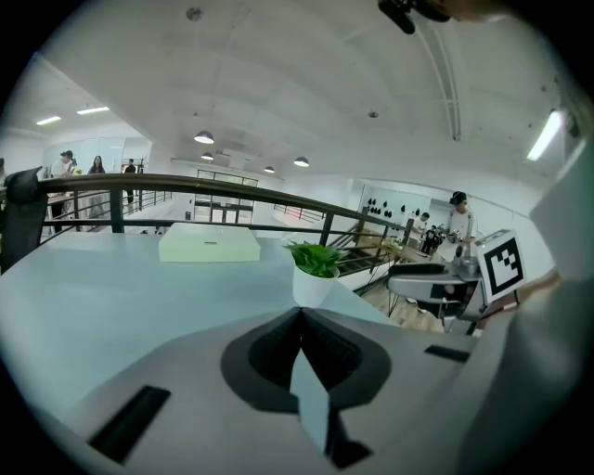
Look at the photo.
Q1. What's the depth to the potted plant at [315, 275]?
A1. 0.29 m

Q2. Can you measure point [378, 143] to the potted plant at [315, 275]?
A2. 4.60 m

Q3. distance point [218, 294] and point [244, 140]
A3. 6.55 m

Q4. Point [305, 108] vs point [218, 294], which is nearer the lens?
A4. point [218, 294]

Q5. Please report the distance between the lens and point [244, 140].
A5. 4.89 m

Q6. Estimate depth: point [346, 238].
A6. 3.81 m

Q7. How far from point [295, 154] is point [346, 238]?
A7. 4.56 m

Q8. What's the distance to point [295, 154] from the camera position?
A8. 5.79 m

